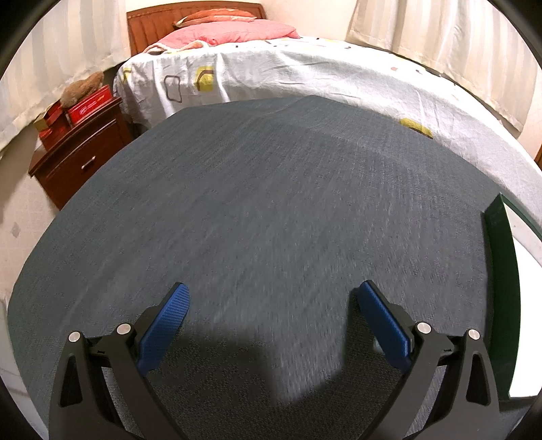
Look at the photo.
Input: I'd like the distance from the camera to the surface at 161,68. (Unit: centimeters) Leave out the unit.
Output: 51.4
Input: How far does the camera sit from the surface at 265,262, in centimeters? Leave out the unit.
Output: 12.0
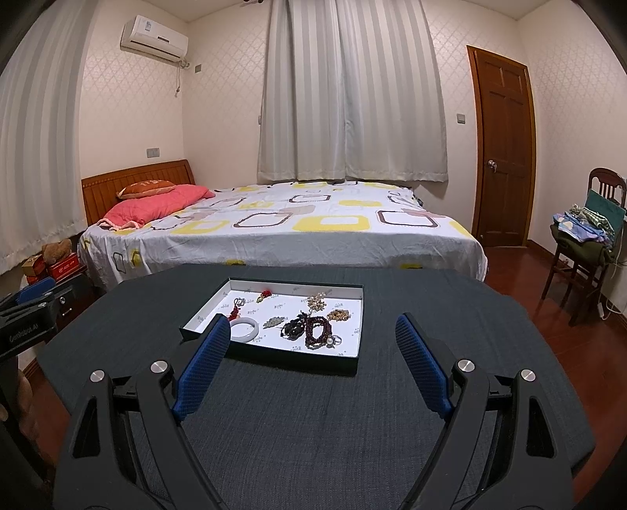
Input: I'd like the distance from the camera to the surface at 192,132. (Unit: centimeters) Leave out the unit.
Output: 205.7
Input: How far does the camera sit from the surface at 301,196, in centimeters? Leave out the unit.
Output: 144.2
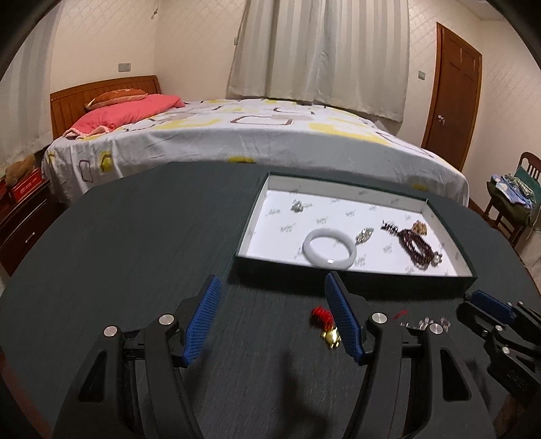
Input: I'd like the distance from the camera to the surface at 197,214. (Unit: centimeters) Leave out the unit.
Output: 30.9
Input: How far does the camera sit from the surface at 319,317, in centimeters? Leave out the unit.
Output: 17.7
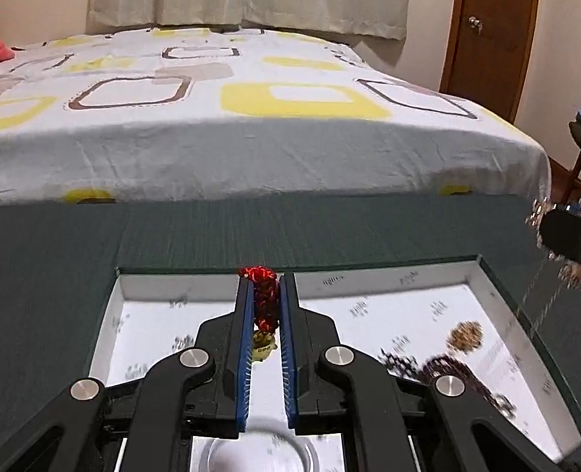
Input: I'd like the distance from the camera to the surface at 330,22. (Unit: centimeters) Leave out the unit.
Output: 154.6
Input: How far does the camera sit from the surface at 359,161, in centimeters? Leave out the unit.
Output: 48.9
